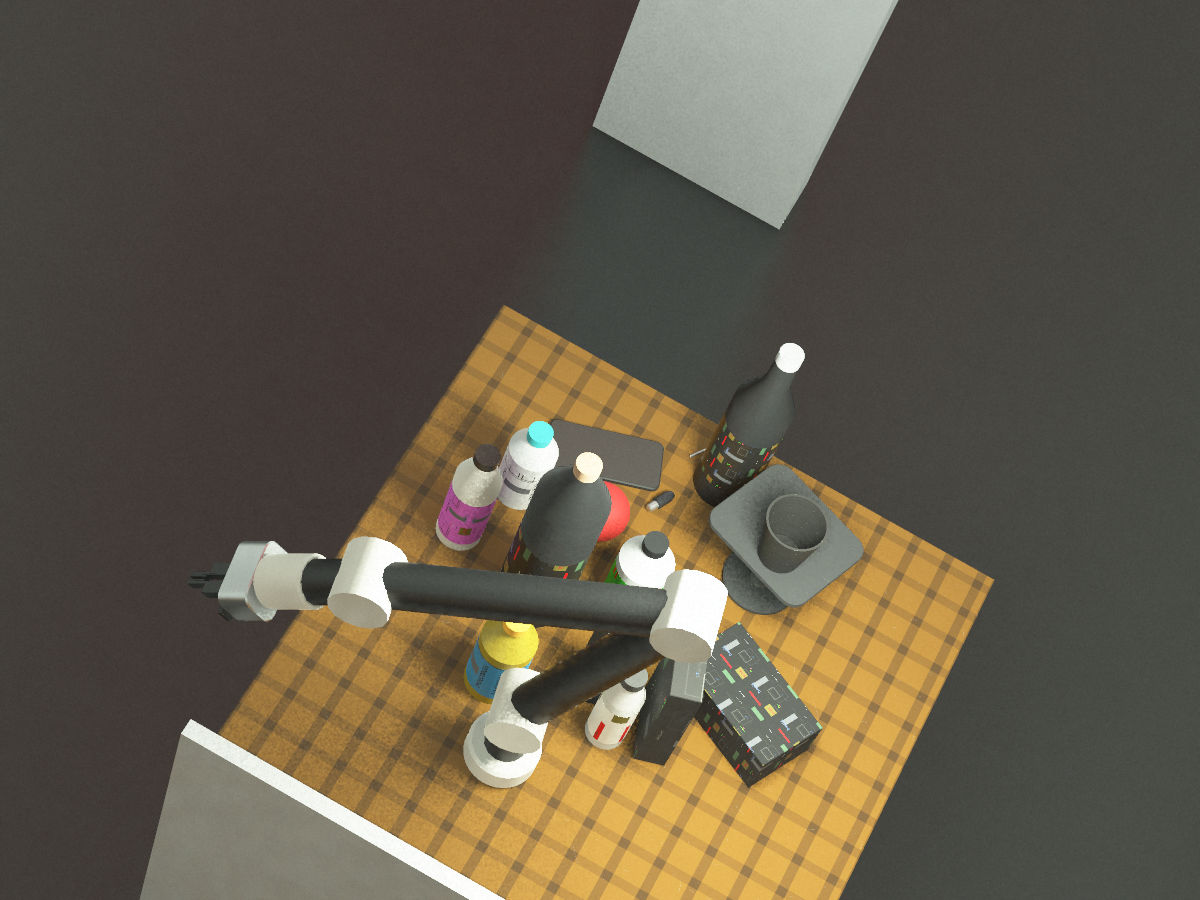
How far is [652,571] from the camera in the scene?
10.656 feet

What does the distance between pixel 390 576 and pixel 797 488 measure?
649 mm

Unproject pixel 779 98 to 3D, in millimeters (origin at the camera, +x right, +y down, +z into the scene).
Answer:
(295, -577, 4606)

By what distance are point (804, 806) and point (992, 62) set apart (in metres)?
2.258

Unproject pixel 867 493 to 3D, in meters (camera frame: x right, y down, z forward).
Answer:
(0.440, 0.072, 4.616)

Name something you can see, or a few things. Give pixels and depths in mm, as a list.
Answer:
- plug (660,501): 3424 mm
- phone (615,453): 3452 mm

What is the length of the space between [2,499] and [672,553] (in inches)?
54.32

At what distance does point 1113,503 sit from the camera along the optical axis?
15.488 feet

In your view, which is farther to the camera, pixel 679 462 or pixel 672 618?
pixel 679 462

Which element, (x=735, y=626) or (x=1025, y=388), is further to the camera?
(x=1025, y=388)

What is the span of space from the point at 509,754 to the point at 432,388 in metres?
1.447

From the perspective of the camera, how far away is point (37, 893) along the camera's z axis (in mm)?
3944

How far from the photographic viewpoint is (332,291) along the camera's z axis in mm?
4574

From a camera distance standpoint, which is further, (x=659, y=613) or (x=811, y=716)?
(x=811, y=716)

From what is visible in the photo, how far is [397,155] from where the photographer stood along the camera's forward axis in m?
4.744

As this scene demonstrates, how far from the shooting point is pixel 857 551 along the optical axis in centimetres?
332.4

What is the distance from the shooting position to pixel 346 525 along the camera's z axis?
4.359 m

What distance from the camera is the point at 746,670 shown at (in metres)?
3.274
